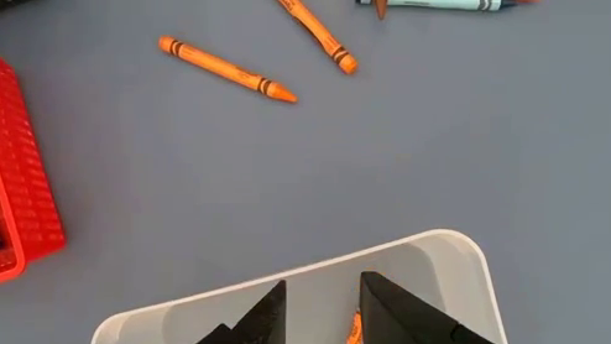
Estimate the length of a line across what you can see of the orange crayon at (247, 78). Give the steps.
Actual size: about 9.3 cm
Edges: (160, 40), (296, 100)
Size in the image = sqrt((296 - 160)^2 + (100 - 40)^2) = 149 px
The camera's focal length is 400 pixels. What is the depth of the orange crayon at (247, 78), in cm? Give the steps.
Distance from the camera = focal length * actual size / size in the image = 400 * 9.3 / 149 = 25.0 cm
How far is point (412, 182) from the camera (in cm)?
23.8
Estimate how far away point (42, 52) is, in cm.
26.4
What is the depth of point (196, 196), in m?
0.25
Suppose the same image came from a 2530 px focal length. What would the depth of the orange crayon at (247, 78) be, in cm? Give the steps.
Distance from the camera = focal length * actual size / size in the image = 2530 * 9.3 / 149 = 157.9 cm
